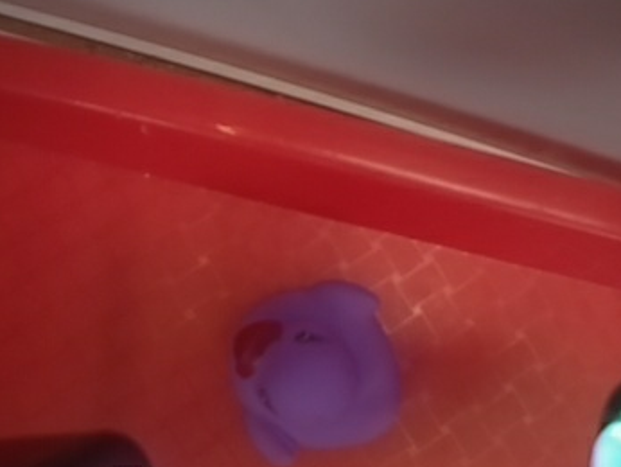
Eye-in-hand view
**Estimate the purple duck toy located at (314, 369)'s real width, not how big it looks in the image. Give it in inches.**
1.6 inches

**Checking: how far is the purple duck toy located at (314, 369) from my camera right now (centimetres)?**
14.9 centimetres

